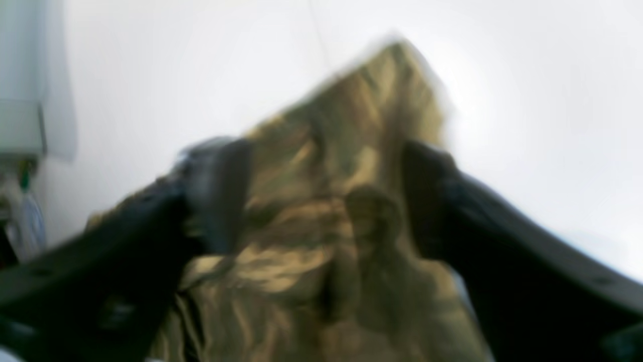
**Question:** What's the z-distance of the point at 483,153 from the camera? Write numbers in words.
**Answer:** sixteen centimetres

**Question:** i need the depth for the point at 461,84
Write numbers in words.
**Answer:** seventeen centimetres

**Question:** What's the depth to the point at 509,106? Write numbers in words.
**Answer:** fifteen centimetres

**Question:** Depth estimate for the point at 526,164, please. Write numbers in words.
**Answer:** fifteen centimetres

